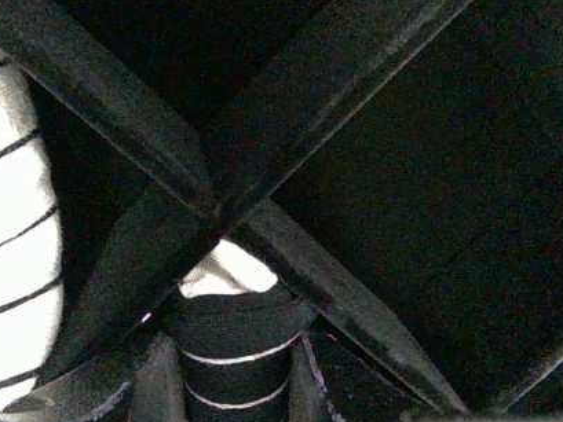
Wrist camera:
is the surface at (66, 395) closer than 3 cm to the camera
No.
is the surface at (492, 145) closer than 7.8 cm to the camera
No.
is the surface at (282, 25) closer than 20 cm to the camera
Yes.
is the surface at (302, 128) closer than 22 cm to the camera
Yes.
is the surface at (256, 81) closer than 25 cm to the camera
Yes.
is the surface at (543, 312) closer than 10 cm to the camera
No.
